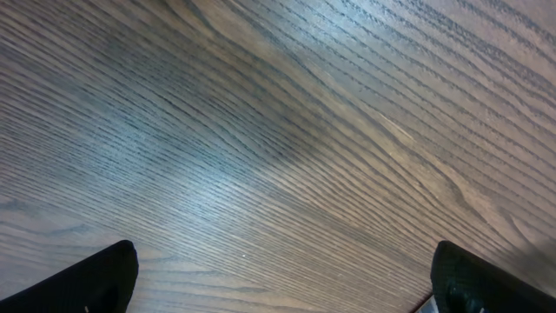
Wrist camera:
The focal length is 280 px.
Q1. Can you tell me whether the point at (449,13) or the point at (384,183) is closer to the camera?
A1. The point at (449,13).

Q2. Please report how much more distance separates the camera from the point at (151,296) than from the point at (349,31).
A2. 9.1 centimeters.

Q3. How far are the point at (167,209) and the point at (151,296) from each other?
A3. Estimated: 9.5 centimeters.

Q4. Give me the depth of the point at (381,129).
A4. 16.4 centimeters.

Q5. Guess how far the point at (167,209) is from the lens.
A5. About 18.2 centimeters from the camera.

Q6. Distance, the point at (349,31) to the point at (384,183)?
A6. Around 9.9 centimeters, point to point.

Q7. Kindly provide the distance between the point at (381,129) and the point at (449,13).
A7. 6.5 centimeters or so.

